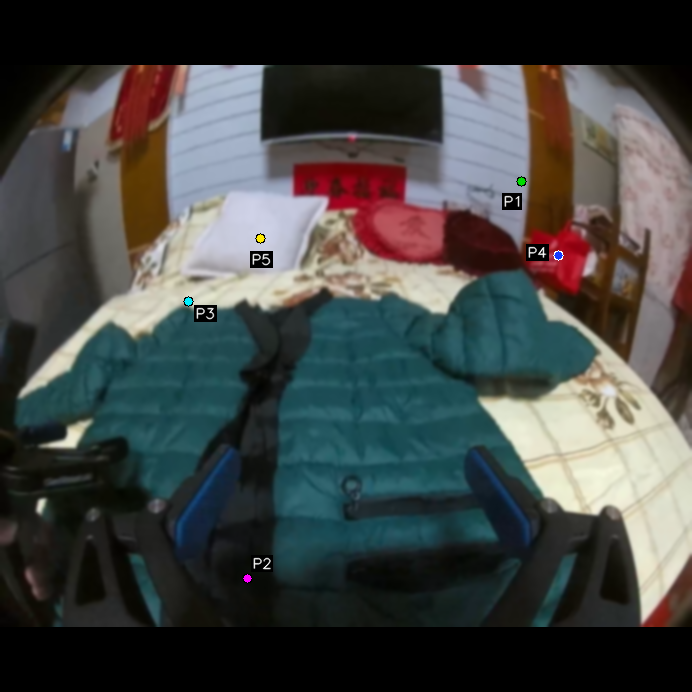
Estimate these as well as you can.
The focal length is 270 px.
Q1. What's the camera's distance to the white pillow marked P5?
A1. That's 72.4 centimetres.

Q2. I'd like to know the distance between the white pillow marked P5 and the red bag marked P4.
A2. Just about 120.6 centimetres.

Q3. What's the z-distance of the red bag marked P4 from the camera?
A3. Estimated at 81.7 centimetres.

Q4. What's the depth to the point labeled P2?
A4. Estimated at 11.0 centimetres.

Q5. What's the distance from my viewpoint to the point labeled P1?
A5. 84.5 centimetres from the camera.

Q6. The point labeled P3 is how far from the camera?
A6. That's 53.8 centimetres.

